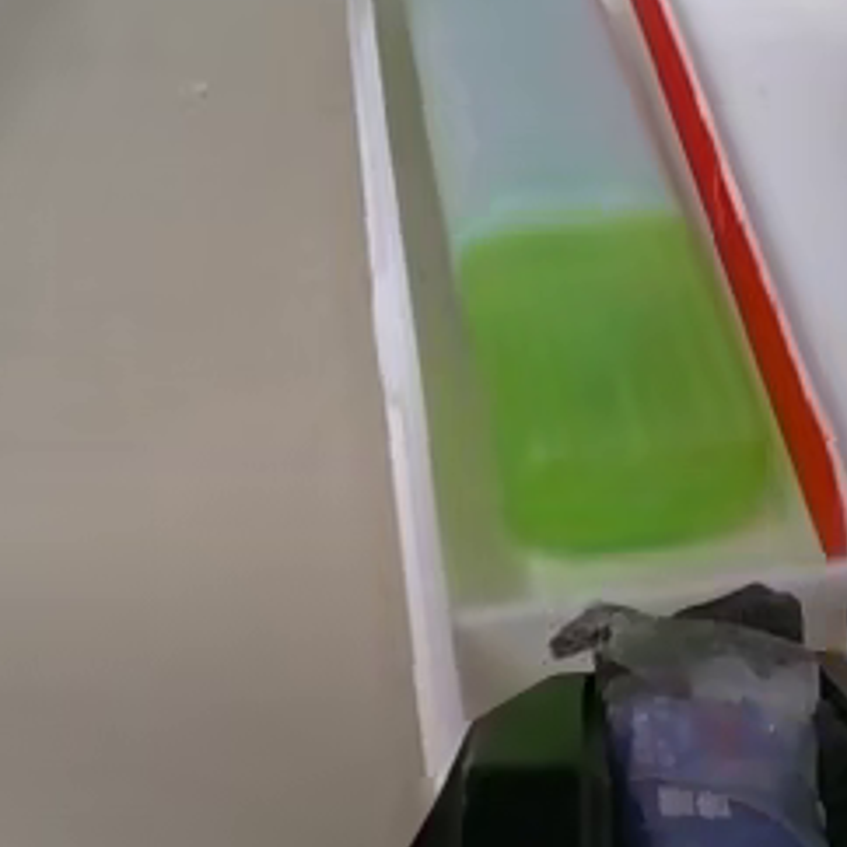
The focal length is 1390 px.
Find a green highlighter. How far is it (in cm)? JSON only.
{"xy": [628, 414], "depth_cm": 14.1}
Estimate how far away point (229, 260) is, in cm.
18.4
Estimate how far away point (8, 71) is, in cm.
20.7
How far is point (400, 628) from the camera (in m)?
0.151
